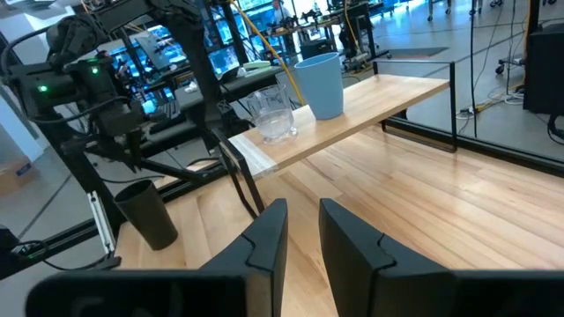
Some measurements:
Depth to the larger black round cup at (144,211), please. Tell me briefly.
Answer:
It's roughly 552 millimetres from the lens.
